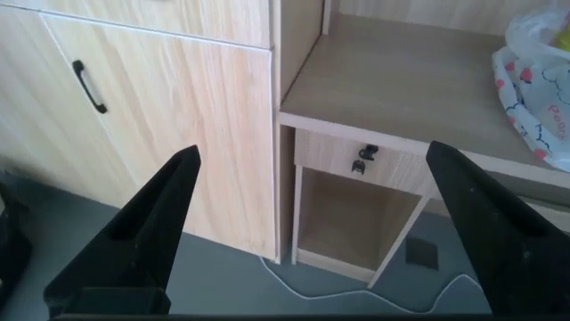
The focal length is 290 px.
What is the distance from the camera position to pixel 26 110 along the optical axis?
0.73m

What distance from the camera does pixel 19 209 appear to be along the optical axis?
3.448 feet

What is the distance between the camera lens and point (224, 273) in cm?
95.3

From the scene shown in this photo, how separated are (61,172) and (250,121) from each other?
784 millimetres

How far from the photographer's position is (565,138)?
1.300ft

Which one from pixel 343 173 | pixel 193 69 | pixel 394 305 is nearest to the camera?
pixel 193 69

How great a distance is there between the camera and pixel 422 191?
1.826 ft

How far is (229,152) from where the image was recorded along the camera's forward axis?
61.5cm

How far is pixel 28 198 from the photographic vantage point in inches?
42.59

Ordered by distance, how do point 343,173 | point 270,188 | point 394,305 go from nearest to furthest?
point 343,173 → point 270,188 → point 394,305

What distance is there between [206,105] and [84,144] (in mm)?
452

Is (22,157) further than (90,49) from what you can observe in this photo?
Yes

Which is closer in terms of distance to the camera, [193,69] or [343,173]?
[193,69]

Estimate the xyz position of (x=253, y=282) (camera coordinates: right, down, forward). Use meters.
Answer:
(-0.097, 0.371, 0.943)

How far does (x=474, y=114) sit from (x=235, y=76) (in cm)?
42.0

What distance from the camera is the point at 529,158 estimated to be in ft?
1.46

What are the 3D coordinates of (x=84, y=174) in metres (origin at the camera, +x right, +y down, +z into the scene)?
(-0.619, 0.020, 0.901)

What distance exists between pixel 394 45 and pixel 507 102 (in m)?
0.28

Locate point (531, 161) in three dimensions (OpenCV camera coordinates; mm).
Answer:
(378, -9, 439)

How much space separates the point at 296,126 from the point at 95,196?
852mm

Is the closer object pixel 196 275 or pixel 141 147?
pixel 141 147

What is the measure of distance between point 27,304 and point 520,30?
4.633ft

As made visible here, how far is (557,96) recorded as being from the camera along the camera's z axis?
405 mm
